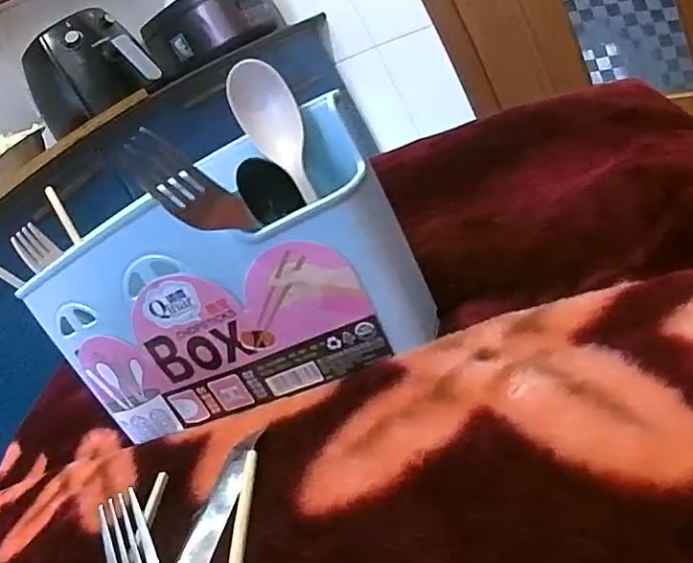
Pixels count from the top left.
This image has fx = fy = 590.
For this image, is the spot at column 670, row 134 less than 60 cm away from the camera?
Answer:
Yes
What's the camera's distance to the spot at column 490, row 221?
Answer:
About 31.5 cm
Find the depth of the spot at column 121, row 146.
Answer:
About 94.5 cm
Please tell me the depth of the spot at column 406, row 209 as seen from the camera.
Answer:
About 39.9 cm
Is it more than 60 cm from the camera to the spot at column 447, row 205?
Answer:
No
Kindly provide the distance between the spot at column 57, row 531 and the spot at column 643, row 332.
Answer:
About 29.6 cm
